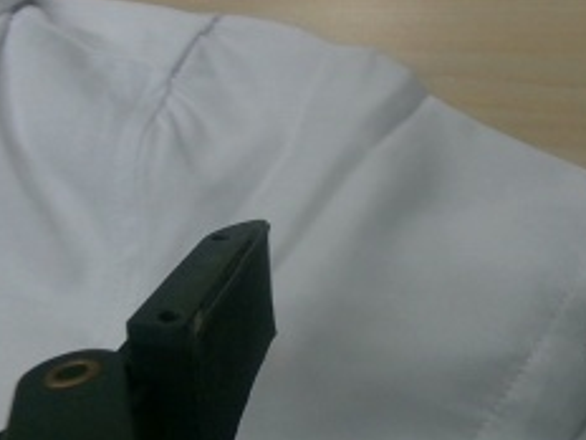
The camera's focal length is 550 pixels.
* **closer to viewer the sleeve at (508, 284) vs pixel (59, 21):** sleeve at (508, 284)
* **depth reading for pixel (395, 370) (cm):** 12
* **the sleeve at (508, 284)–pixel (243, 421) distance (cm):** 7
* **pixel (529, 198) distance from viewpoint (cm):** 13
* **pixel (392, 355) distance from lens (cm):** 12
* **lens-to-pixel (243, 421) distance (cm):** 12
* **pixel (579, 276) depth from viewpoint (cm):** 12
